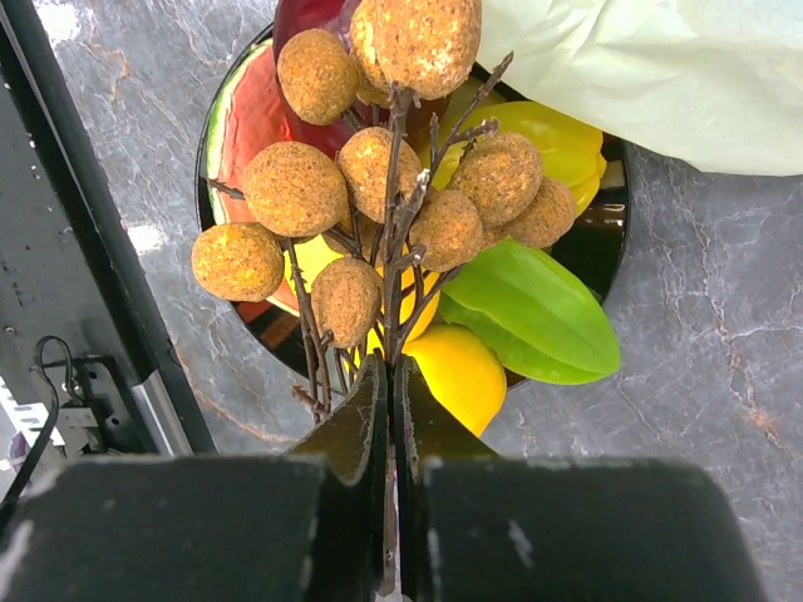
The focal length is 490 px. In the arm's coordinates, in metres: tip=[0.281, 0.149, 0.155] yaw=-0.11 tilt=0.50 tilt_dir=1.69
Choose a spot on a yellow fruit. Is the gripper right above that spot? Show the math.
Yellow fruit: at (464, 375)
Where the gripper would land: (425, 245)
Error right in the image ~ 0.024 m
Error up in the image ~ -0.041 m
Image right, in the arm's axes = (cos(yaw), sin(yaw)) = (cos(-0.11), sin(-0.11)) = (0.994, -0.110)
Image up, in the arm's axes = (-sin(yaw), cos(yaw)) = (0.110, 0.994)
Move = error right * image right + error up * image up = 0.024 * (0.994, -0.110) + (-0.041) * (0.110, 0.994) = (0.019, -0.043) m
Goal = tip + move = (0.281, 0.149) + (0.019, -0.043) = (0.300, 0.106) m
Length of the move = sqrt(0.019**2 + (-0.043)**2) = 0.047 m
Lined up (within 0.02 m)? 0.047 >= 0.02, so no
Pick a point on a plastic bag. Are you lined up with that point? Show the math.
Plastic bag: at (695, 80)
Where the gripper would land: (425, 245)
Error right in the image ~ 0.090 m
Error up in the image ~ 0.082 m
Image right, in the arm's axes = (cos(yaw), sin(yaw)) = (cos(-0.11), sin(-0.11)) = (0.994, -0.110)
Image up, in the arm's axes = (-sin(yaw), cos(yaw)) = (0.110, 0.994)
Move = error right * image right + error up * image up = 0.090 * (0.994, -0.110) + 0.082 * (0.110, 0.994) = (0.098, 0.072) m
Goal = tip + move = (0.281, 0.149) + (0.098, 0.072) = (0.379, 0.221) m
Length of the move = sqrt(0.098**2 + 0.072**2) = 0.122 m
Lined up (within 0.02 m)? 0.122 >= 0.02, so no
